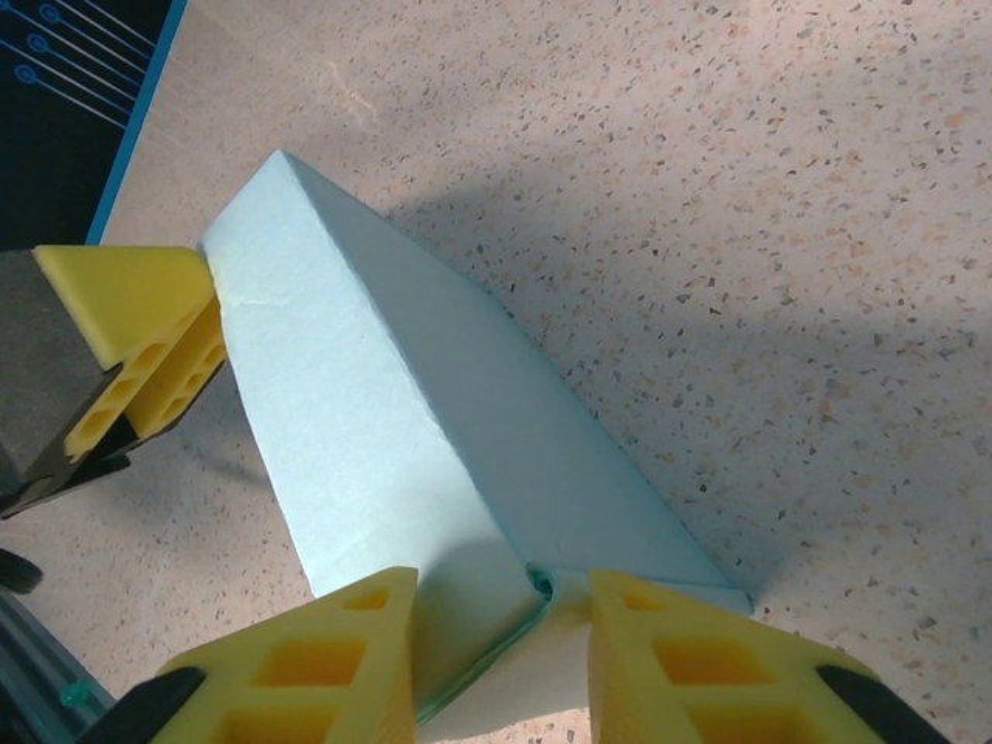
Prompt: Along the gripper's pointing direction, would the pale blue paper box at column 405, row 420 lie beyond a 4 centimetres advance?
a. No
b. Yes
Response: a. No

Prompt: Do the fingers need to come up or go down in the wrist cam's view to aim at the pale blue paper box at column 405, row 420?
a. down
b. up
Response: b. up

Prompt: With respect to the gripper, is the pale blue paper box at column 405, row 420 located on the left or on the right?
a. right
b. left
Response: b. left

